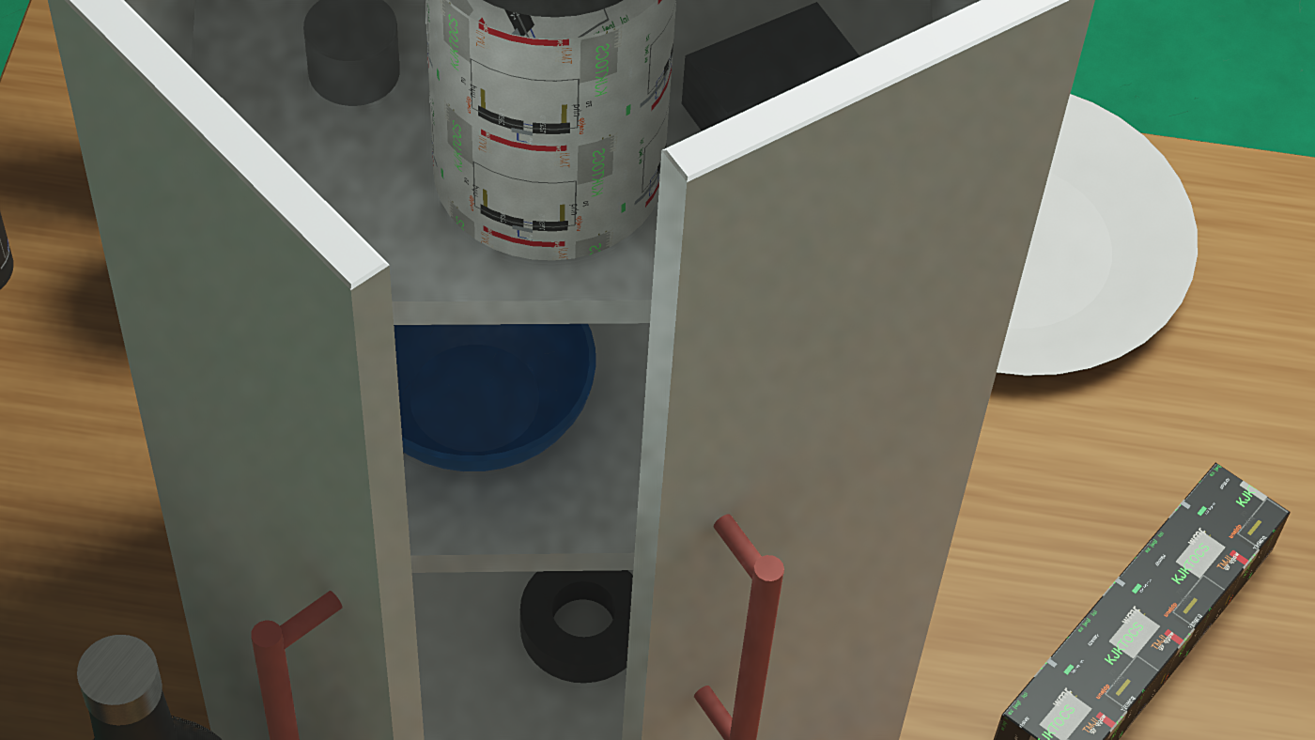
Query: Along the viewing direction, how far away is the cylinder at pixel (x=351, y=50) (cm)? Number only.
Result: 101.3
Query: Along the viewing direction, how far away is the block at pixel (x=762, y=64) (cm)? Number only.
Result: 101.5
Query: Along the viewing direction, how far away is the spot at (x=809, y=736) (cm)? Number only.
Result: 120.0
